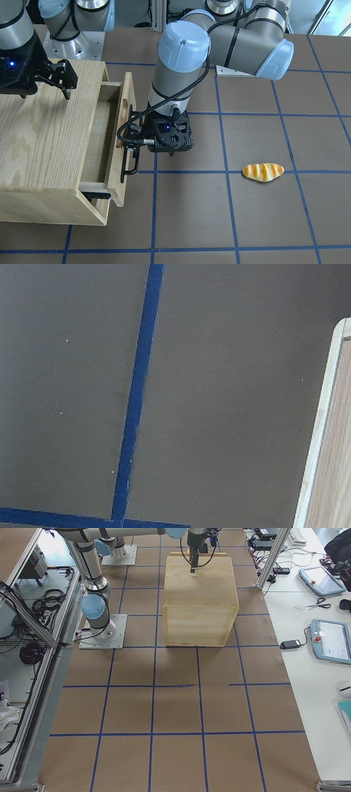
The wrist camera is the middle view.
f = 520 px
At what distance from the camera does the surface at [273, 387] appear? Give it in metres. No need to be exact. 0.38 metres
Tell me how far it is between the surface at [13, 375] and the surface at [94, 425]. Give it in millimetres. 62 millimetres
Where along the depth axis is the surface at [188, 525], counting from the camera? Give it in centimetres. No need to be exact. 37 centimetres
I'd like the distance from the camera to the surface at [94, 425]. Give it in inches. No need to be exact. 14 inches
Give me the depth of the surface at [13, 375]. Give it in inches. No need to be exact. 14 inches
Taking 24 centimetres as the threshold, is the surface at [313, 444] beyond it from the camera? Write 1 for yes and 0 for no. 1
